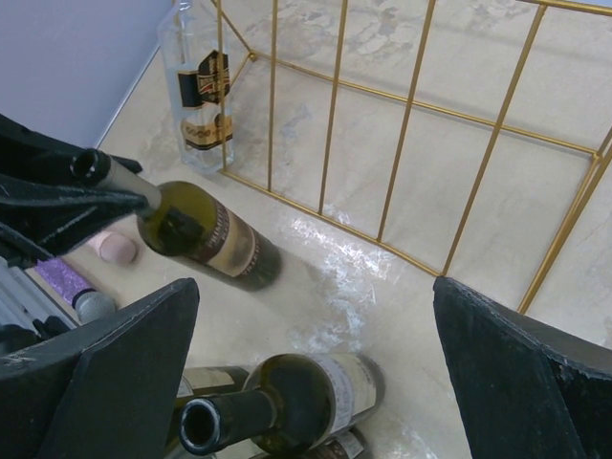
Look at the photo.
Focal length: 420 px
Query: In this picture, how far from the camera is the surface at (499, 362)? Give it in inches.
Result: 4.0 inches, roughly.
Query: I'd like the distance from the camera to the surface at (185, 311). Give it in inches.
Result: The depth is 5.1 inches.
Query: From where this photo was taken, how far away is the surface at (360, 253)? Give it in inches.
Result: 20.3 inches from the camera.
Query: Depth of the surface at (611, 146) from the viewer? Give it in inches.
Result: I'd say 17.1 inches.
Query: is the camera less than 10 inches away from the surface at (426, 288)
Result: no
